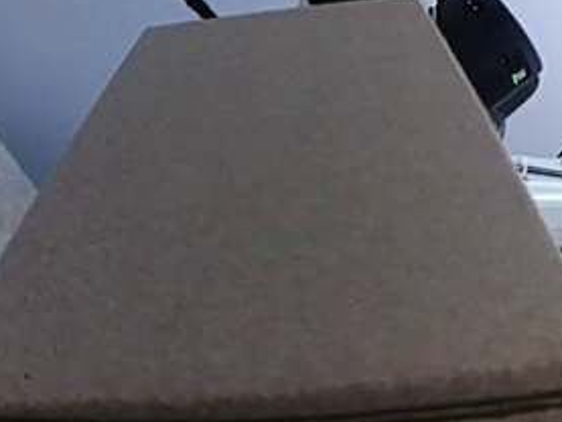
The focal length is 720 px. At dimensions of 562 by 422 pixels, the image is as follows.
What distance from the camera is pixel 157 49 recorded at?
12.7 cm

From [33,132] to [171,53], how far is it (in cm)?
68.0

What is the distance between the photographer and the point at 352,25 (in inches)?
4.86

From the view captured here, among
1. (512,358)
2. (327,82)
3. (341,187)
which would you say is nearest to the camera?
(512,358)

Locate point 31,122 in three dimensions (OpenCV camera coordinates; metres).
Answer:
(-0.274, -0.094, 0.751)

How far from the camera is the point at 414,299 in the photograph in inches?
2.44

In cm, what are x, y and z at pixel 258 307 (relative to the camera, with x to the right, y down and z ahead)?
(-0.2, 0.9, 6.4)

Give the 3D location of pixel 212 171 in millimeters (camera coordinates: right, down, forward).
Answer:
(-8, -5, 86)

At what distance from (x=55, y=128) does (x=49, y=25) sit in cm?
11.2

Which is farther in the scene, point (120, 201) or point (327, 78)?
point (327, 78)

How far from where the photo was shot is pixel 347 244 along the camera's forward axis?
0.070m

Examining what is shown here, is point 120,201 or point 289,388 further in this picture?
point 120,201

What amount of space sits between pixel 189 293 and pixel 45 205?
0.090 feet

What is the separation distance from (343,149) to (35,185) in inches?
29.08

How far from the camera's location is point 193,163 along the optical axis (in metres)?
0.088

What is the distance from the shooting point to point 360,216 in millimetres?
73

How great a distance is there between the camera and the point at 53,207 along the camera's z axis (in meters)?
0.083

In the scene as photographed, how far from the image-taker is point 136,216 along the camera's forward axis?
79mm

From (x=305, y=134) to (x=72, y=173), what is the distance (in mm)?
30

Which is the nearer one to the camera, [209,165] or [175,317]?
[175,317]

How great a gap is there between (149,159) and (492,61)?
25.7 cm

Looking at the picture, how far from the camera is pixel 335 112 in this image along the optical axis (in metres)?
0.094

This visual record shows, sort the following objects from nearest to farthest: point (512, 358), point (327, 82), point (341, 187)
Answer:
point (512, 358), point (341, 187), point (327, 82)
